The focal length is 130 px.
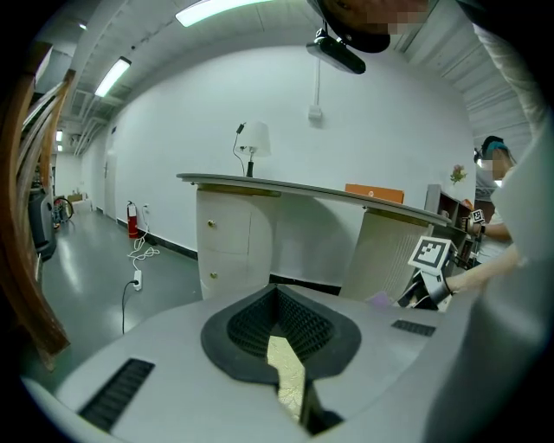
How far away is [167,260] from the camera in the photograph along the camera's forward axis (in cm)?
101.0

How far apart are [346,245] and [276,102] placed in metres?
1.18

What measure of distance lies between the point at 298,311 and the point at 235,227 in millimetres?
413

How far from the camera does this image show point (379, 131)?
0.70m

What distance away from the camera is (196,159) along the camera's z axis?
3.135 ft

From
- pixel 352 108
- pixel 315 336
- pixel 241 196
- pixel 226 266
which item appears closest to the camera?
pixel 315 336

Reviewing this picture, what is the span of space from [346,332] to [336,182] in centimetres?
92.2

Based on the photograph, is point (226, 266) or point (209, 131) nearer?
point (226, 266)

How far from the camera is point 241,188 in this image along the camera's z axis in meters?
0.43

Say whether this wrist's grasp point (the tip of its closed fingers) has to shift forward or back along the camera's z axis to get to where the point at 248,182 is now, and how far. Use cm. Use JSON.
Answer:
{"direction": "forward", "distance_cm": 24.3}

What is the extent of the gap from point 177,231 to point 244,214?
1.11 metres

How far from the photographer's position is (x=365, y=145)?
742 mm

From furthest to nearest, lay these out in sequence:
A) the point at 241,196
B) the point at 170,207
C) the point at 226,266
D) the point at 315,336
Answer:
the point at 170,207, the point at 226,266, the point at 241,196, the point at 315,336

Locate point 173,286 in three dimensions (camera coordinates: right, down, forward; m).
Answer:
(-0.731, 0.475, 0.740)

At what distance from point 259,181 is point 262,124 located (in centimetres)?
53.3

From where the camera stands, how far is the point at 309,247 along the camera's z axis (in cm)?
92.4

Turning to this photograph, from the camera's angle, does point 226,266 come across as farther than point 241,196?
Yes

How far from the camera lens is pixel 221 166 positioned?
932 mm

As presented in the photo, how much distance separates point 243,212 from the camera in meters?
0.45

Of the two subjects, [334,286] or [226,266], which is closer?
[226,266]

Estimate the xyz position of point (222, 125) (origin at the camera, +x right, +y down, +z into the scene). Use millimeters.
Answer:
(-422, -766, 870)

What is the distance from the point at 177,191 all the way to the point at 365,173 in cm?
156.9

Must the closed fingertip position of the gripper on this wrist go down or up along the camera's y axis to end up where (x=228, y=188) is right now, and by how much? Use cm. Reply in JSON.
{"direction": "up", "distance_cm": 16.3}

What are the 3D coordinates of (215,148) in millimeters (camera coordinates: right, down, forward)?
(-483, -577, 914)

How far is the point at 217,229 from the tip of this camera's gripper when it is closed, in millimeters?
400

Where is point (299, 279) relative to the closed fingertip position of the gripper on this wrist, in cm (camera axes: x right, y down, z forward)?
(18.4, 41.2, 87.4)

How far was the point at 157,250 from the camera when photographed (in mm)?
1105
